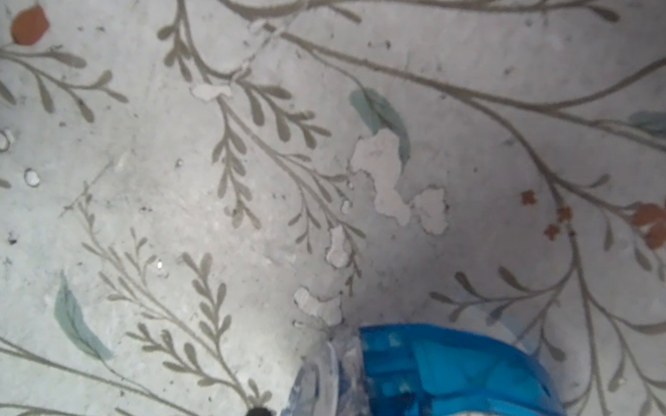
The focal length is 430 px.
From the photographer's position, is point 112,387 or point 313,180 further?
point 112,387

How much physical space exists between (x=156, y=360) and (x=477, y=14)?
0.126m

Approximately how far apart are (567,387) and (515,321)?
0.025m

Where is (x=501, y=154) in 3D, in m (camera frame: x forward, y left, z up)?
(0.104, -0.041, 0.012)

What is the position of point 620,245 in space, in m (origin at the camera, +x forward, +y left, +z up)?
(0.108, -0.072, -0.009)

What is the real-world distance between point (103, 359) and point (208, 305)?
40mm

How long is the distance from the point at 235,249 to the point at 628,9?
0.357 ft

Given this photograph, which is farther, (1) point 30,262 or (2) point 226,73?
(1) point 30,262

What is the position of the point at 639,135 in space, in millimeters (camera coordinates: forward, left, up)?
(100, -72, 16)

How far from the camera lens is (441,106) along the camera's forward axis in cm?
10.2

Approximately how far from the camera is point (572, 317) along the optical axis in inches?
4.51

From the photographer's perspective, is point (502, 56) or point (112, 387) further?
point (112, 387)

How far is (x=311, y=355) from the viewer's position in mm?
113

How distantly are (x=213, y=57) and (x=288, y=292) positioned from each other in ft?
0.202

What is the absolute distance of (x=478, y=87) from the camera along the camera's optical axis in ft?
0.329

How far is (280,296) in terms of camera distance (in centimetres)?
12.1

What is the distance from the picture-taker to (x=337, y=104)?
0.342 ft

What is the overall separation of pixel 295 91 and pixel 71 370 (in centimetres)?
10.9

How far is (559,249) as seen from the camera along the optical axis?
11.0 centimetres

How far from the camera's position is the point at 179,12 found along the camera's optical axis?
0.332 feet

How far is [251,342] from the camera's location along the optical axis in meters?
0.126
